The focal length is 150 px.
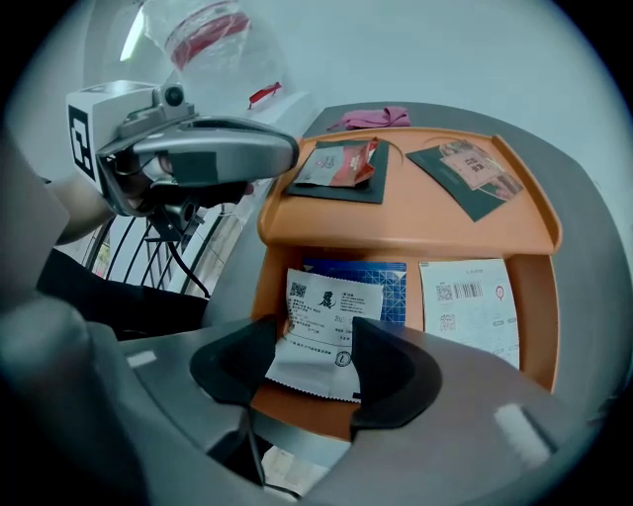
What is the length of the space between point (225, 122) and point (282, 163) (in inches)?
2.80

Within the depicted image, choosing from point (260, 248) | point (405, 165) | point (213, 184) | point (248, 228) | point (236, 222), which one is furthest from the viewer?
point (236, 222)

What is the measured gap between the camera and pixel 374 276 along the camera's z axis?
0.126 m

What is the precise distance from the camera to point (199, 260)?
1557mm

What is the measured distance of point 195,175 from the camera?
0.222ft

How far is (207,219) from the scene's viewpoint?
1.670m

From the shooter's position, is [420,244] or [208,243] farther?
[208,243]

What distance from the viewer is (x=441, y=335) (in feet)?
0.286

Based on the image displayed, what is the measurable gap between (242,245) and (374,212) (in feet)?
0.629

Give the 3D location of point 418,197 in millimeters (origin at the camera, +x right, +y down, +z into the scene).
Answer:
(69, -34, 86)

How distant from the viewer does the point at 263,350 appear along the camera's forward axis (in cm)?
7.7

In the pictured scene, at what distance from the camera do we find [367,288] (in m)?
0.118

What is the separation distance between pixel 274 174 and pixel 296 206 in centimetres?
3.2

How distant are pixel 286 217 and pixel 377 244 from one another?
2.61 inches

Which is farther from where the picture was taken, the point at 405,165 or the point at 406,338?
the point at 405,165

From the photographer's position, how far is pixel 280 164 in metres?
0.082

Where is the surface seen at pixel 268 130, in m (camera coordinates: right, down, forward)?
(-0.031, -0.076, 0.081)

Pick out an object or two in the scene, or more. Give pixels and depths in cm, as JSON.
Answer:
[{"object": "pink cloth", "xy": [374, 119], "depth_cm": 25.8}, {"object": "white packet", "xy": [321, 325], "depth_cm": 10.9}, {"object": "orange tray", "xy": [416, 222], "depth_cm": 8.0}, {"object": "blue packet", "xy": [387, 286], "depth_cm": 12.0}]
